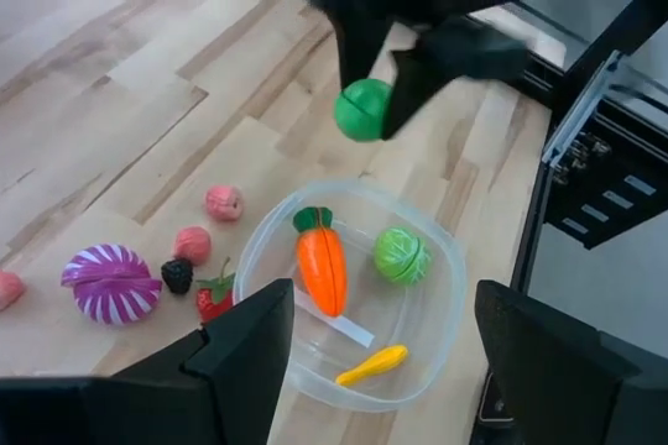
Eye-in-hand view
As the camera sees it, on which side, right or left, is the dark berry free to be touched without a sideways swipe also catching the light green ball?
left
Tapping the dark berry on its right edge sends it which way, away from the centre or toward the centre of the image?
away from the centre
